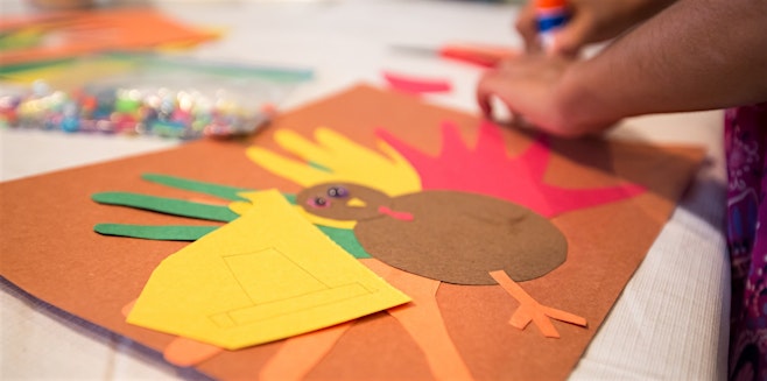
What is the depth value of the yellow paper handprint at 338,162? I need it in cm. Tell me briefly.
It's roughly 55.0cm from the lens.
Less than 100cm between the lens and the orange paper foot at 534,309? Yes or no?
Yes.
Any idea how far the yellow paper handprint at 338,162 is from the brown paper circle body at 464,238? I need it in cm. Tell me briefly.
Looks like 11.4cm.
What is the depth value of the spot at 423,231? I need it in cm. Tell me briefly.
Depth: 47.0cm.
